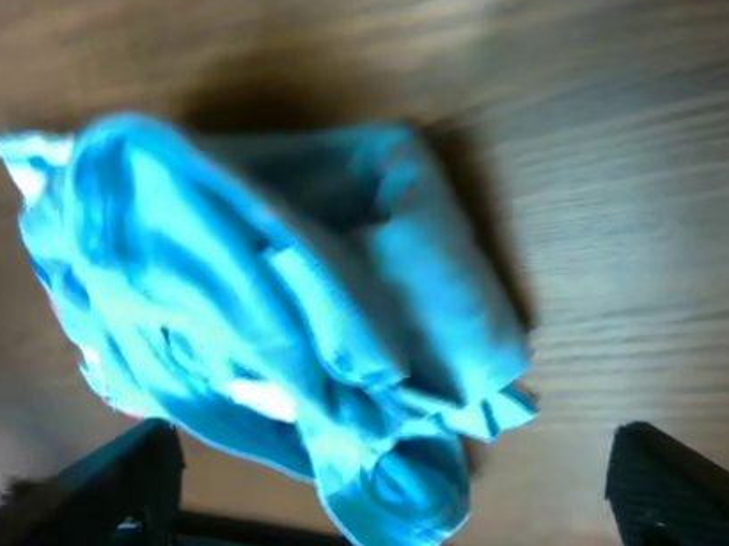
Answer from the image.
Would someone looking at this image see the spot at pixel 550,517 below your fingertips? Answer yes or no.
yes
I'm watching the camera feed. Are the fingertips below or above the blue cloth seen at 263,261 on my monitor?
below
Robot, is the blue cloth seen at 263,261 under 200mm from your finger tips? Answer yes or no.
yes
